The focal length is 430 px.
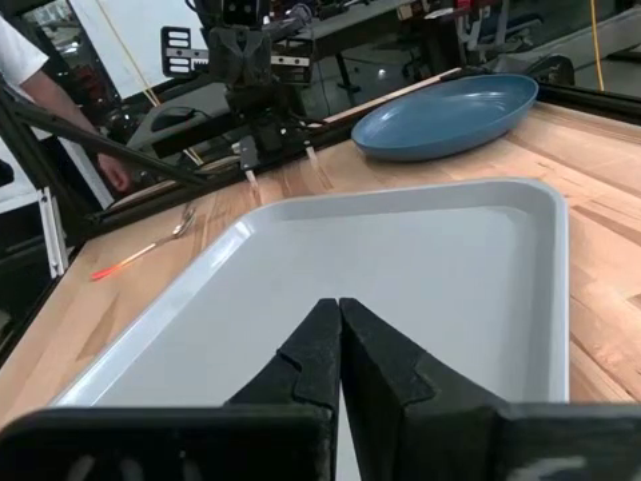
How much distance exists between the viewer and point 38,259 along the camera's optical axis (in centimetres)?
73.2

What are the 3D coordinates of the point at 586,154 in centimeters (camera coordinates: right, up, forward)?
(26.9, 8.7, 44.9)

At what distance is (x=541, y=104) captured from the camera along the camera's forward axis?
598 mm

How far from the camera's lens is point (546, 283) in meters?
0.296

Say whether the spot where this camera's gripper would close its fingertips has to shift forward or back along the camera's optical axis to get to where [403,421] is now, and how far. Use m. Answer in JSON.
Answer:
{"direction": "back", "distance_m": 0.050}

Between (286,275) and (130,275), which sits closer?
(286,275)

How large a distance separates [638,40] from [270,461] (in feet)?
13.722

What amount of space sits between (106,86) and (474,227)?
3.408 metres

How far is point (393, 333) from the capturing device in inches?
3.31

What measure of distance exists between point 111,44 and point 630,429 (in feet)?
10.942

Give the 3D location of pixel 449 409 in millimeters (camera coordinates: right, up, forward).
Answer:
(17, -22, 57)

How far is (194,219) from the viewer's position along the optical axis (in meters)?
0.651

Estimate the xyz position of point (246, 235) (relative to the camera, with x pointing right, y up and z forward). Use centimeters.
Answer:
(-9.1, 0.6, 52.3)

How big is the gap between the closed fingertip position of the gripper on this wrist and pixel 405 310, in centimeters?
23.4

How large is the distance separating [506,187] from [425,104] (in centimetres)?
33.3

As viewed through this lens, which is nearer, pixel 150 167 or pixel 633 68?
pixel 150 167

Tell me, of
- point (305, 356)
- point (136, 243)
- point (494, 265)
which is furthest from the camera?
point (136, 243)

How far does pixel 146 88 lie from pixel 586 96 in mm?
2957

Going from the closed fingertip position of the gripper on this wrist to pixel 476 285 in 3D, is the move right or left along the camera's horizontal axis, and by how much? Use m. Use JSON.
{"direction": "right", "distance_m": 0.112}

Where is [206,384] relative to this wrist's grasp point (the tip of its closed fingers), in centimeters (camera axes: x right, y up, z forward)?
(-9.4, -9.2, 22.0)

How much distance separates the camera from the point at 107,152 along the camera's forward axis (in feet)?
2.230

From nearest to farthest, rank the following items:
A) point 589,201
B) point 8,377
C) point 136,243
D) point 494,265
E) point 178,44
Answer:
point 494,265
point 589,201
point 8,377
point 178,44
point 136,243

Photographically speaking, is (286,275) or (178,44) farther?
(178,44)

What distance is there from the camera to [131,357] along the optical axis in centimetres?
38.2

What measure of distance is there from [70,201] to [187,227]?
0.240m

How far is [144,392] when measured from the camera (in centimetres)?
34.4

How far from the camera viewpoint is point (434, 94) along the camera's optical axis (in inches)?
27.59
